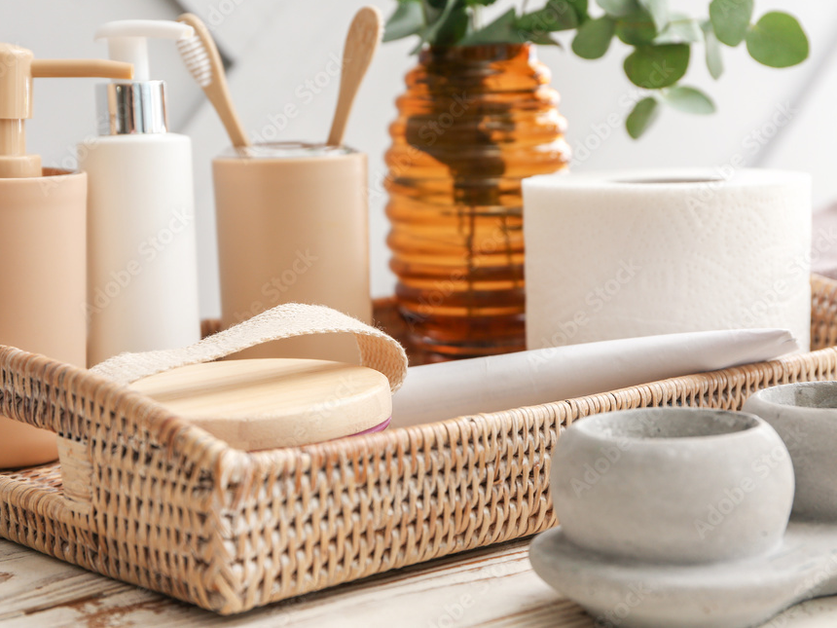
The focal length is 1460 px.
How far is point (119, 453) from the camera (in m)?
0.488
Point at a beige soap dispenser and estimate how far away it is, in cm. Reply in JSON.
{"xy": [0, 241], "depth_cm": 57.4}
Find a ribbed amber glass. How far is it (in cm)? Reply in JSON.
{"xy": [469, 194], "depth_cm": 71.8}
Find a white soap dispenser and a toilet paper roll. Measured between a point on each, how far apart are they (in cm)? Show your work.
White soap dispenser: at (139, 209), depth: about 62.0 cm
Toilet paper roll: at (665, 253), depth: about 61.8 cm
Gap across the image: about 22.3 cm
Depth gap = 62.0 - 61.8 = 0.2 cm
Total distance = sqrt(gap across the image^2 + depth gap^2) = sqrt(22.3^2 + 0.2^2) = 22.3 cm
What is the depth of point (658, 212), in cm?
61.5
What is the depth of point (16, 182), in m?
0.572
